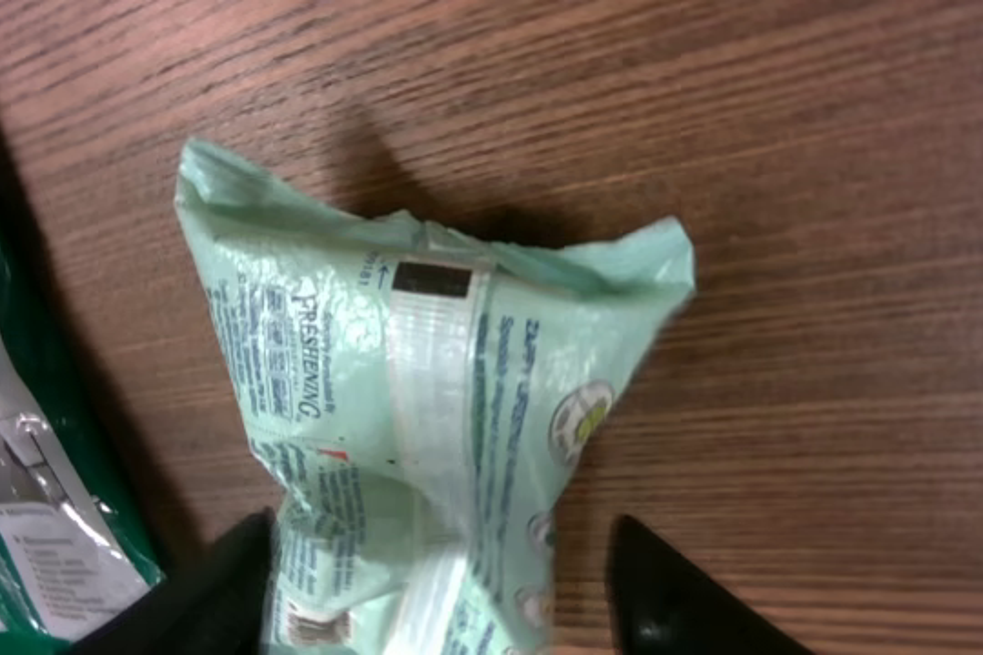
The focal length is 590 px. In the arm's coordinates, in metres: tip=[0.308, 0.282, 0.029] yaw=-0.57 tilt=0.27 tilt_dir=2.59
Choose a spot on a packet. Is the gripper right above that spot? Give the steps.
Packet: at (434, 348)
Where the gripper would land: (440, 542)
Gap right in the picture ≈ -0.001 m
Gap up in the picture ≈ 0.035 m
Picture right, in the arm's axes = (cos(yaw), sin(yaw)) = (cos(-0.57), sin(-0.57)) = (0.842, -0.540)
Picture up, in the arm's axes = (-sin(yaw), cos(yaw)) = (0.540, 0.842)
Move = gap right · picture right + gap up · picture up = -0.001 · (0.842, -0.540) + 0.035 · (0.540, 0.842) = (0.018, 0.030) m
New position = tip + move = (0.308, 0.282) + (0.018, 0.030) = (0.326, 0.312) m
Length of the move = √(0.018² + 0.030²) = 0.035 m
Lined up (within 0.02 m)? 0.035 ≥ 0.02, so no
